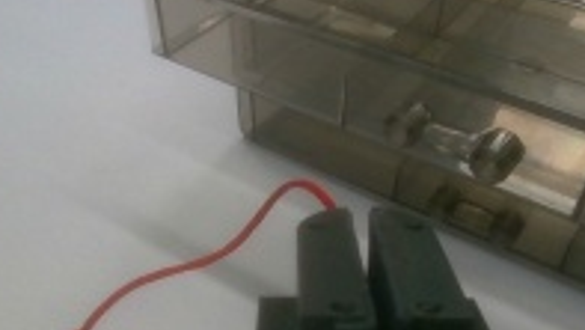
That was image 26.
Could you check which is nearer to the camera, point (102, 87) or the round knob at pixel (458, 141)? The round knob at pixel (458, 141)
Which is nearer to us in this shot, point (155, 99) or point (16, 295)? Point (16, 295)
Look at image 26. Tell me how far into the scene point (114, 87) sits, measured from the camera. ~34.4 cm
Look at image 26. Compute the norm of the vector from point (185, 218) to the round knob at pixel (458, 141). ~14.0 cm
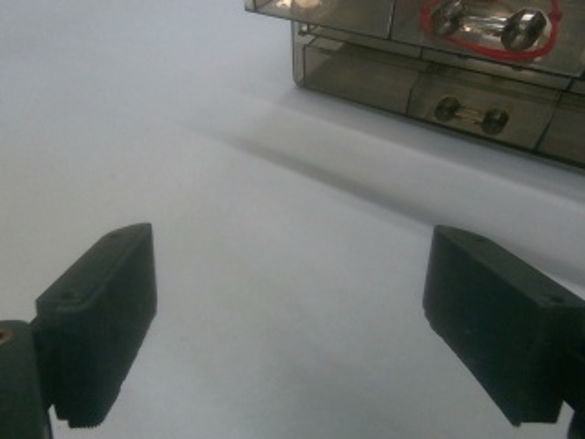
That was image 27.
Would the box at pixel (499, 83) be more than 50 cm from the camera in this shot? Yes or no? No
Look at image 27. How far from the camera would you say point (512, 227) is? ~20.1 cm
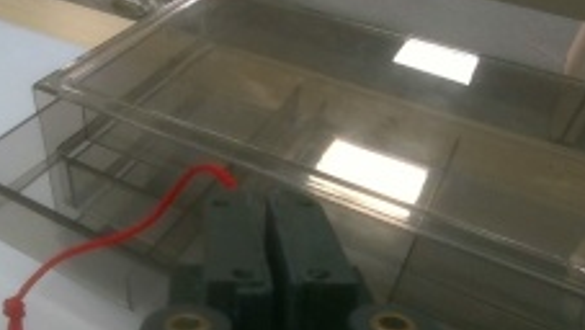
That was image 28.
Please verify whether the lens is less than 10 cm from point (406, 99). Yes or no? No
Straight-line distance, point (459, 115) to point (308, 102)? ~6.8 cm
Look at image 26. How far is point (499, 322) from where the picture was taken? ~23.2 cm
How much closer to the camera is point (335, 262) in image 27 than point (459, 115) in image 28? 7.8 cm
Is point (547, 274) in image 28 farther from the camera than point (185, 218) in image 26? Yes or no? No
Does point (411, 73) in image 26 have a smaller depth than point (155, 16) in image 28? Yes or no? Yes
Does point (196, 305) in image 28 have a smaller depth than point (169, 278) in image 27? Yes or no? Yes
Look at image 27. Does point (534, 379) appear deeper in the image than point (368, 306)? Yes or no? No
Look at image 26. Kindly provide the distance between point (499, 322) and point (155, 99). ~20.2 cm
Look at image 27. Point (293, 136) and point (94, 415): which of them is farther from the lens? Point (293, 136)
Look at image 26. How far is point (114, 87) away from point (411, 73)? ~21.4 cm
